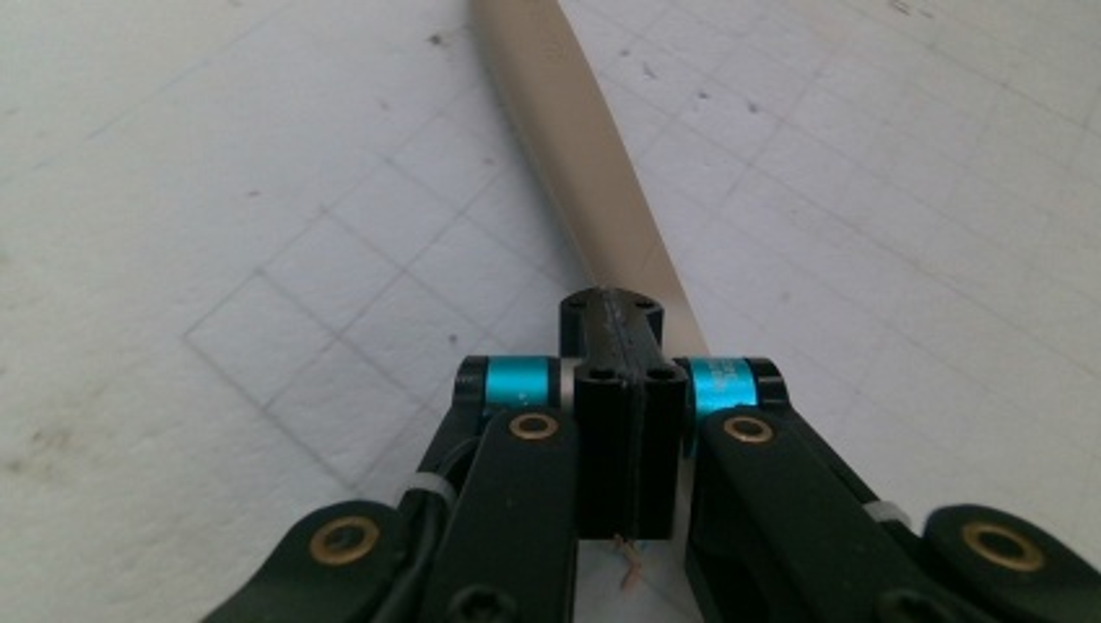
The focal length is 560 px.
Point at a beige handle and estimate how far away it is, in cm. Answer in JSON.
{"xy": [541, 71], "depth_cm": 13.3}
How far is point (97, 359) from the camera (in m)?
0.105
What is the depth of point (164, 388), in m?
0.104
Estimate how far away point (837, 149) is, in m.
0.148
